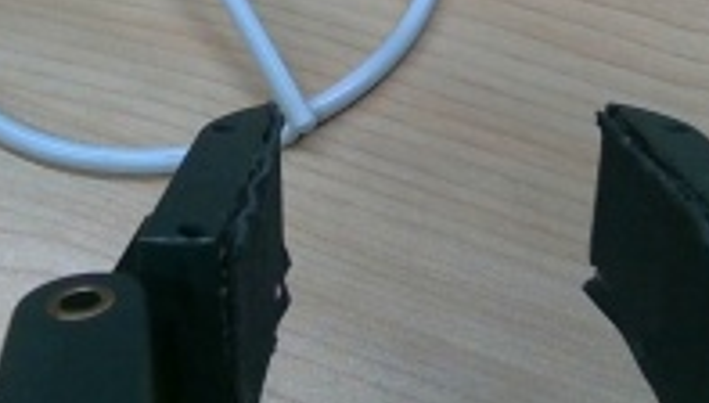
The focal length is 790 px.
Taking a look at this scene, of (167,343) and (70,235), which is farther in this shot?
(70,235)

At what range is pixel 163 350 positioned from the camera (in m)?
0.075

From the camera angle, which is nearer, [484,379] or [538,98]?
[484,379]

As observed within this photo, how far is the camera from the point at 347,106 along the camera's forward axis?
0.581 feet

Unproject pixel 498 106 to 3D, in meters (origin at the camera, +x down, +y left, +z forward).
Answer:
(-0.022, -0.033, 0.176)

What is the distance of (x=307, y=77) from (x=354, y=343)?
0.213 ft

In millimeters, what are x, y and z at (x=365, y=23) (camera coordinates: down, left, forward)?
(-44, -3, 190)

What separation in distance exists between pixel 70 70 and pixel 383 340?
3.93 inches

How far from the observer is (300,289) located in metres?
0.155

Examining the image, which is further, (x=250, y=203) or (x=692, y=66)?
(x=692, y=66)

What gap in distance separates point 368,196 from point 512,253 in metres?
0.032

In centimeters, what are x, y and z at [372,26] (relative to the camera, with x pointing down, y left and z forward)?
(-4.3, -0.5, 18.9)

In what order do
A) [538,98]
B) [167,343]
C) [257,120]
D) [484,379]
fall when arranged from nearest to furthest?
[167,343], [257,120], [484,379], [538,98]

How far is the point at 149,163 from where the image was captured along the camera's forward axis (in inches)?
6.60

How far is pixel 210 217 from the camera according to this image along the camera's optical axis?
76 mm

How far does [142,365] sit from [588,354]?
0.342 ft

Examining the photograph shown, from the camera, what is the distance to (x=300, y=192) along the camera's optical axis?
0.166m

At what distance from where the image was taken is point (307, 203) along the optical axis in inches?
6.50

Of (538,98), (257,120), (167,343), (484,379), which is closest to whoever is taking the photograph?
(167,343)

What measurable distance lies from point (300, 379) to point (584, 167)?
0.074m

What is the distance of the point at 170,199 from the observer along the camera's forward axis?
0.261 ft

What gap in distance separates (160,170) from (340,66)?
48 millimetres

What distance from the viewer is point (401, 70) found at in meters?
0.182
